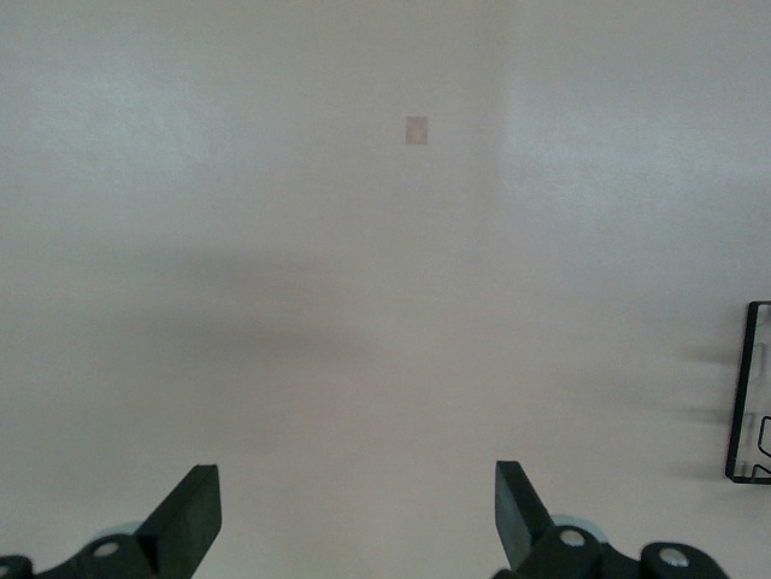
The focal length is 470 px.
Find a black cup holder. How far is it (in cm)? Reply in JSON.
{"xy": [749, 393], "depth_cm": 55.2}
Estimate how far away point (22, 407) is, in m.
0.610
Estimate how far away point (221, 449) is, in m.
0.606
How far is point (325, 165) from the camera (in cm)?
53.3
